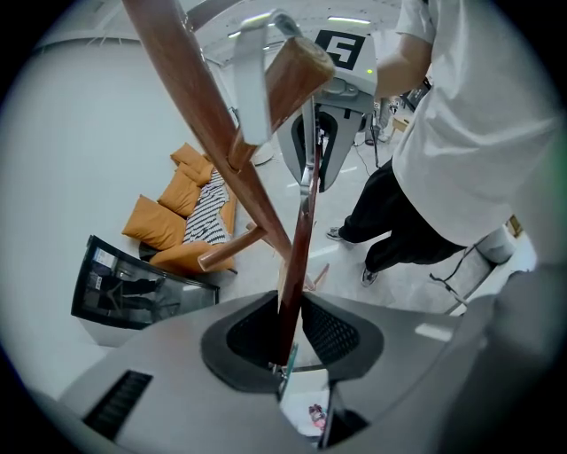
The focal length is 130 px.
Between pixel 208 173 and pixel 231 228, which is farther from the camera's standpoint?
pixel 208 173

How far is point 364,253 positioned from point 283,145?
3.600 ft

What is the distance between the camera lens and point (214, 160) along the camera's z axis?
8.6 centimetres

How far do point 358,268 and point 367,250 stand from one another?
0.556 feet

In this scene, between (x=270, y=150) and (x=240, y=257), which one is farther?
(x=270, y=150)

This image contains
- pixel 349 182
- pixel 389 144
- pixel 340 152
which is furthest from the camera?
pixel 389 144

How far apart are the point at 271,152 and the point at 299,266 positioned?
227.8 centimetres

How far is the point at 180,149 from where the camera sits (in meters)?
1.33

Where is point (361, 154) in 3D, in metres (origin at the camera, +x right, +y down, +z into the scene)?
(1.076, -1.026, 1.595)

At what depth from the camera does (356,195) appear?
127.8 centimetres

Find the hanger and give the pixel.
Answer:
(297, 258)

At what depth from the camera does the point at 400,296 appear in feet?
2.48

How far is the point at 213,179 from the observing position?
141.7 cm

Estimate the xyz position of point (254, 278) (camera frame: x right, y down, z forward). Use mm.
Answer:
(-271, 455, 1122)

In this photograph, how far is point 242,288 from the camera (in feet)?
3.63

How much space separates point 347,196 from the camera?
1.30 meters

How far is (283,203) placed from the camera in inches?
57.53

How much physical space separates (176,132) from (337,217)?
7.827 feet
